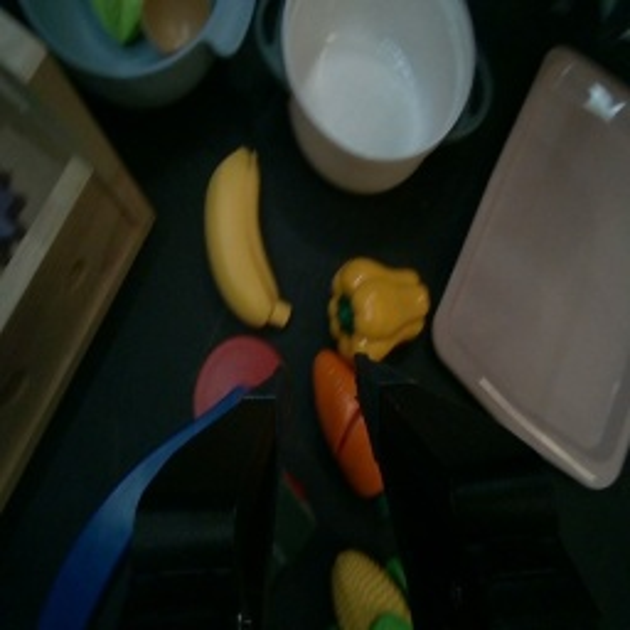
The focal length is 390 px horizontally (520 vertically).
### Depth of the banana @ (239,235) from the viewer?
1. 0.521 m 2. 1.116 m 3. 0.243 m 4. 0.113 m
3

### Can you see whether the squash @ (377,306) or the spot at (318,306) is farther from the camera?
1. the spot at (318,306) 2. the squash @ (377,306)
1

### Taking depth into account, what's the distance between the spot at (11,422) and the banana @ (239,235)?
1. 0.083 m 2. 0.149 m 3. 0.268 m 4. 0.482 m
2

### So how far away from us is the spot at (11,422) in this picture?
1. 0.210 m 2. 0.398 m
1

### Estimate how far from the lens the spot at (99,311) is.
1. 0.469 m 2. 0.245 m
2

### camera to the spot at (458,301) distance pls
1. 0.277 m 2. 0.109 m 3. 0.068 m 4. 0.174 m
1

